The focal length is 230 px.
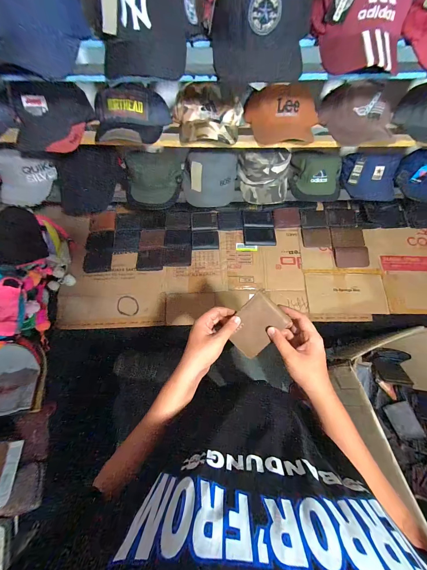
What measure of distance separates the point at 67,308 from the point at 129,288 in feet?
0.814

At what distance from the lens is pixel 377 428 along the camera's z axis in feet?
2.198

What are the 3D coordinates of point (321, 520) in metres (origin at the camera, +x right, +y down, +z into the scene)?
(0.090, 0.196, 0.191)

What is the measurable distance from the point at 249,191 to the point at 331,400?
0.662 metres

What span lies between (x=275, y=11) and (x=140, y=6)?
23.0 cm

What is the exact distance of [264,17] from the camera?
15.68 inches

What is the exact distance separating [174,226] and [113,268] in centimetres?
31.4

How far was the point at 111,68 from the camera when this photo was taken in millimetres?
441

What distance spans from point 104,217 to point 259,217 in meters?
0.669

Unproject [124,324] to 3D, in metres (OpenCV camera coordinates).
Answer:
(-0.330, 0.147, 0.849)

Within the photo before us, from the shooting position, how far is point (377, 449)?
0.662 meters

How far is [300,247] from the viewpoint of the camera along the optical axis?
0.985 m

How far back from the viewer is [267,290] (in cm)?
93.2

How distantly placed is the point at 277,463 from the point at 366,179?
896 millimetres

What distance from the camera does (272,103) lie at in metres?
0.607

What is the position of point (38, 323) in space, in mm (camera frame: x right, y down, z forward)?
(-639, 142, 838)

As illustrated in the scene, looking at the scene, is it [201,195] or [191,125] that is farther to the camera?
[201,195]

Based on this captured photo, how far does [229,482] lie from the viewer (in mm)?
227

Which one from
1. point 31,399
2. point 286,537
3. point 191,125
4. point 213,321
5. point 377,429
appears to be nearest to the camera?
point 286,537

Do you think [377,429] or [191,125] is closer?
[191,125]

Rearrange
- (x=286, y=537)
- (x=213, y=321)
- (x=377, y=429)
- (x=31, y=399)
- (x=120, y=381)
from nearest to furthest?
(x=286, y=537), (x=213, y=321), (x=377, y=429), (x=31, y=399), (x=120, y=381)

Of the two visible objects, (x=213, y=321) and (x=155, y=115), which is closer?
(x=213, y=321)

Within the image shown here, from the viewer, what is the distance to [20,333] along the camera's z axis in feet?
2.581
